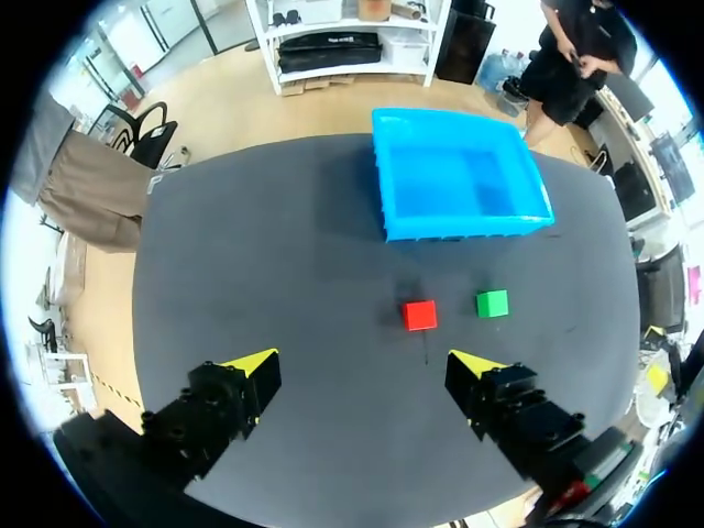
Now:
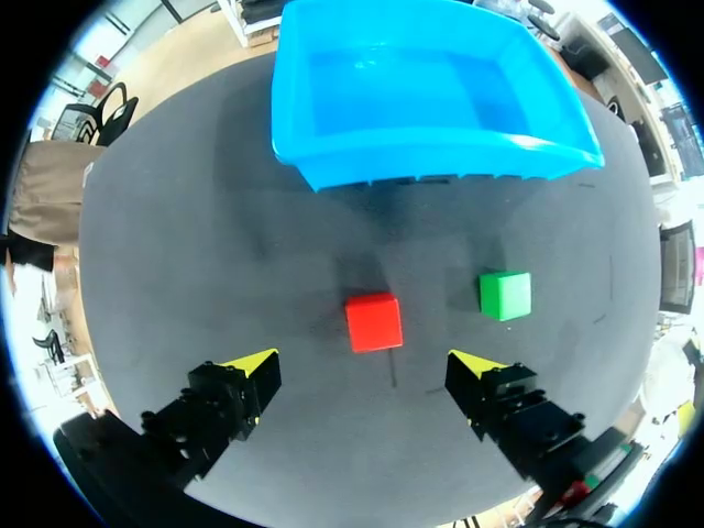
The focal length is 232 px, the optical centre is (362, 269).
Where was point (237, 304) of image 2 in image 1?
[328, 305]
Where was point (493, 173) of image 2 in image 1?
[485, 234]
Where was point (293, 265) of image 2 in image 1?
[370, 283]
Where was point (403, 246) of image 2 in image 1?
[433, 276]
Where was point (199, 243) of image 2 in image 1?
[300, 263]
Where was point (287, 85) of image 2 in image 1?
[388, 183]
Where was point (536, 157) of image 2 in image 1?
[511, 225]
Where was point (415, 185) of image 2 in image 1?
[440, 242]
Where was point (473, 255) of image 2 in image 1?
[473, 282]
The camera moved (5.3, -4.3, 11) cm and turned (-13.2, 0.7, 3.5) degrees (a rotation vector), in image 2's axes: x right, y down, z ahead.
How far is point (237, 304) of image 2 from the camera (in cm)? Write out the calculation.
Same point in image 1: (328, 305)
Lens distortion: too large to triangulate
Depth ~ 15.8 cm
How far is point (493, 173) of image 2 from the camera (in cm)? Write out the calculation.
Same point in image 1: (485, 234)
Lens distortion: too large to triangulate
Depth ~ 14.6 cm
